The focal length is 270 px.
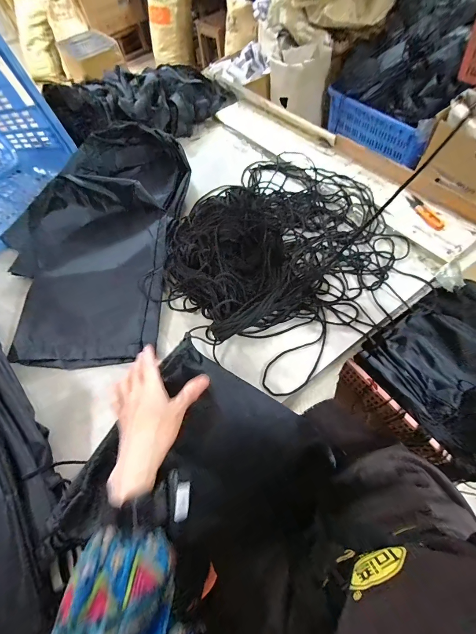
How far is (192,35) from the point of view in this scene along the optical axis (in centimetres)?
200.2

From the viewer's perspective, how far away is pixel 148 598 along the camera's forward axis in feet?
0.726

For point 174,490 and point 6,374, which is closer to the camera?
point 174,490

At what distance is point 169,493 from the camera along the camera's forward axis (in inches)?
11.64

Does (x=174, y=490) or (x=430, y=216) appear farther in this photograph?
(x=430, y=216)

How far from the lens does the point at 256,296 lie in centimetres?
47.0

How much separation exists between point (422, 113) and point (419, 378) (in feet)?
4.213

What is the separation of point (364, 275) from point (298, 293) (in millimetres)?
124

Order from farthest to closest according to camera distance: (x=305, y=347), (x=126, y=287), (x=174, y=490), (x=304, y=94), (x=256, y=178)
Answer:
(x=304, y=94) → (x=256, y=178) → (x=126, y=287) → (x=305, y=347) → (x=174, y=490)

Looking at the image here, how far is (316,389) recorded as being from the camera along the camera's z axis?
483 mm

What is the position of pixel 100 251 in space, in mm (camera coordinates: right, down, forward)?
(-287, -136, 565)

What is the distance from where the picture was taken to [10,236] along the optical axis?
0.613 metres

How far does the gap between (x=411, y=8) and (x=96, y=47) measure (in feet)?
6.545

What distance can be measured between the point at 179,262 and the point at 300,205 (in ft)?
0.950

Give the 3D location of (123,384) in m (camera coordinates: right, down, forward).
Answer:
(-0.152, 0.089, 0.362)

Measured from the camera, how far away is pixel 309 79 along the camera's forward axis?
1417 mm

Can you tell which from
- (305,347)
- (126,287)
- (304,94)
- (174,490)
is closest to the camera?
(174,490)

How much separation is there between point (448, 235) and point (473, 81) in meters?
1.114

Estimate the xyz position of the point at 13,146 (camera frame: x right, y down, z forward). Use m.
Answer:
(-0.631, -0.481, 0.766)

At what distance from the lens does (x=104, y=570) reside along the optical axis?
22.7 centimetres

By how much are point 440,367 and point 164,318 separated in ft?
2.853

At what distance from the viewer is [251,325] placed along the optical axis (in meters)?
0.461

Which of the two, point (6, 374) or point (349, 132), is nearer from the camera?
point (6, 374)
